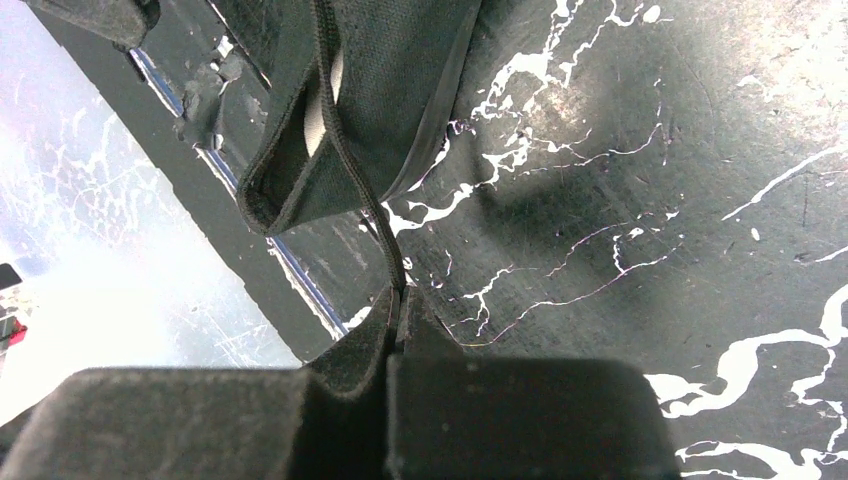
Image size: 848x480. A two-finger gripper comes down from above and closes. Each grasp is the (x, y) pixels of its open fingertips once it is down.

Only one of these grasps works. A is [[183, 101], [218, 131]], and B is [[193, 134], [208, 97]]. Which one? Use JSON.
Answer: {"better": "A", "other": "slips"}

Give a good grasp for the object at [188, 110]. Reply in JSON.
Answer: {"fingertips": [[171, 95], [231, 135]]}

